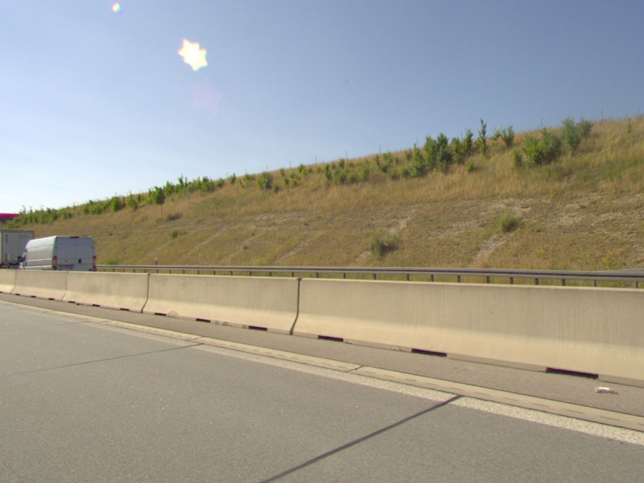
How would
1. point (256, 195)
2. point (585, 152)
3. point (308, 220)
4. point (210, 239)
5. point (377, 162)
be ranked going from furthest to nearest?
point (256, 195) > point (210, 239) > point (377, 162) > point (308, 220) > point (585, 152)

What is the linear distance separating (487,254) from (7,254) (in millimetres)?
40961

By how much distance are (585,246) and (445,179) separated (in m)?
17.8

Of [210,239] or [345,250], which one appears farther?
[210,239]

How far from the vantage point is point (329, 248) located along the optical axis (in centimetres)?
3711

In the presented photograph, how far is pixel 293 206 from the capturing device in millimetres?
51525

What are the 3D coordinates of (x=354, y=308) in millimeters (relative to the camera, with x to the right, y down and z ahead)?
(539, 1066, 8133)

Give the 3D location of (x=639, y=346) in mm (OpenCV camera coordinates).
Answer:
(3464, 1110, 5100)

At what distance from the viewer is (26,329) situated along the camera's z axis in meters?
11.1

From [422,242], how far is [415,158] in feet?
62.7

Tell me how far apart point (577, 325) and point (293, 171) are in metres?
62.4

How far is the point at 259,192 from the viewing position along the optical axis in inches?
2482

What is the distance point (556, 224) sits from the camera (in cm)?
2661

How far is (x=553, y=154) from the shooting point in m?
34.3

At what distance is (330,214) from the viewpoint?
44.7m

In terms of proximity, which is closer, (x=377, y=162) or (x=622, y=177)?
(x=622, y=177)

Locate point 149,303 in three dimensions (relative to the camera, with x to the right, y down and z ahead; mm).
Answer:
(-4450, 1577, 13302)

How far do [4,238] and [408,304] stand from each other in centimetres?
4936

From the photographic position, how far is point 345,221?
136 ft

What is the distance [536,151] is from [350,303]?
30.8 meters

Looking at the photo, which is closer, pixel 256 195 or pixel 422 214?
pixel 422 214

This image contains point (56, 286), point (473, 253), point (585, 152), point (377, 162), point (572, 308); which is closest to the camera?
point (572, 308)

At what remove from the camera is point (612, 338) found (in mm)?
5304
